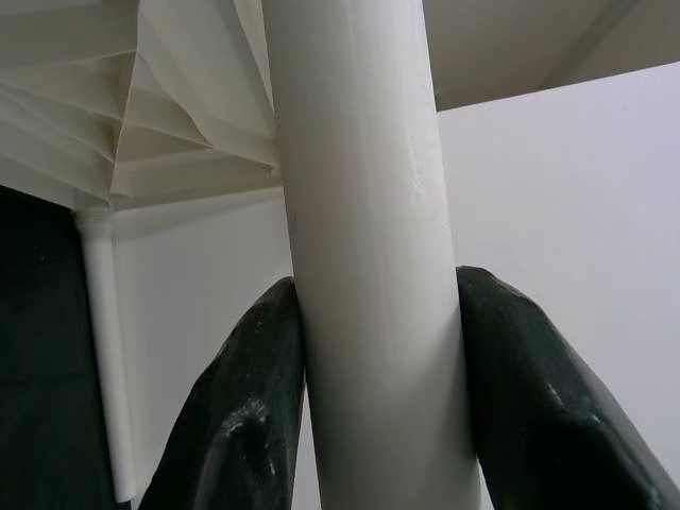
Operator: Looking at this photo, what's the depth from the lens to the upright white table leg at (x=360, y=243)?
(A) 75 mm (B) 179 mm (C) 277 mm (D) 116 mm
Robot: (A) 75 mm
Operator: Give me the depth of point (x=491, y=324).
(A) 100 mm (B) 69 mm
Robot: (B) 69 mm
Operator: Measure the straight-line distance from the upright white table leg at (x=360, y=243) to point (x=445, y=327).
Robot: 21 mm
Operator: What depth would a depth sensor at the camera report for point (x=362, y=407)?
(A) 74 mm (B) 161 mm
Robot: (A) 74 mm
